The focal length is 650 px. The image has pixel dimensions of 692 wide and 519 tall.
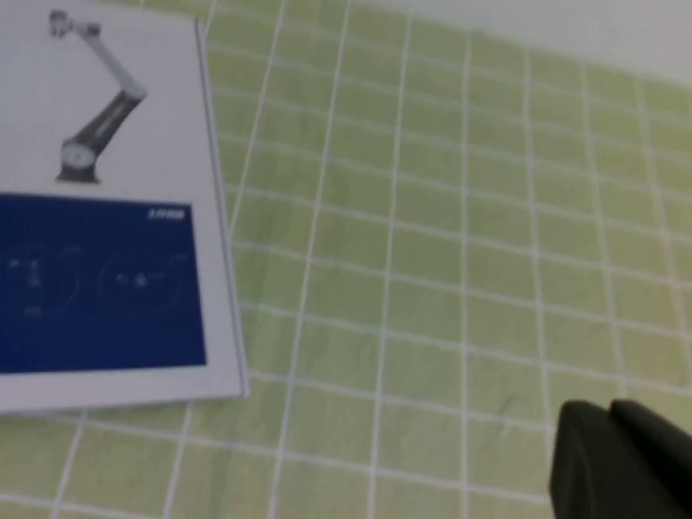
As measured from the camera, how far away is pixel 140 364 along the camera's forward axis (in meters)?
0.328

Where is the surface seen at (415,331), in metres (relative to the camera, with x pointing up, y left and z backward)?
(-0.033, -0.041, -0.376)

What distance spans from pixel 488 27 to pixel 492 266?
0.222 metres

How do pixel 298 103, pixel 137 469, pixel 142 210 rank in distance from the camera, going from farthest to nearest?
pixel 298 103
pixel 142 210
pixel 137 469

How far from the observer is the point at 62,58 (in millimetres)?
411

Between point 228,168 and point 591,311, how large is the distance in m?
0.242

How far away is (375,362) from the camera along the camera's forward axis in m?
0.361

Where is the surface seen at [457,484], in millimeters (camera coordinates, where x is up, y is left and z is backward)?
(-108, -58, -338)

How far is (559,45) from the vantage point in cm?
52.9

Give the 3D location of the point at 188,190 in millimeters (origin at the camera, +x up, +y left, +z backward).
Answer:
(49, 92, -388)

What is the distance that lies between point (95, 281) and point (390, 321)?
161 millimetres

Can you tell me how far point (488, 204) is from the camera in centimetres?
43.5

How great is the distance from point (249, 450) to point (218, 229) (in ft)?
0.423

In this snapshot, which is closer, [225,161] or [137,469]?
[137,469]

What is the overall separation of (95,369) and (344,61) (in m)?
0.281

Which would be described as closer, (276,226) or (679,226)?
(276,226)

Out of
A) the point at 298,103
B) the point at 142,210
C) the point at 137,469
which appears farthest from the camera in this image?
the point at 298,103

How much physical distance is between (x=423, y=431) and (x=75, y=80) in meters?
0.294

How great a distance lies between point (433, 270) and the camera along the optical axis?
399 mm

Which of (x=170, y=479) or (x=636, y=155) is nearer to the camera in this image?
(x=170, y=479)

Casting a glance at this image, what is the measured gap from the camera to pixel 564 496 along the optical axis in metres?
0.112

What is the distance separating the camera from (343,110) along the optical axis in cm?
45.1

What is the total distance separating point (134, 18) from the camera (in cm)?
44.6
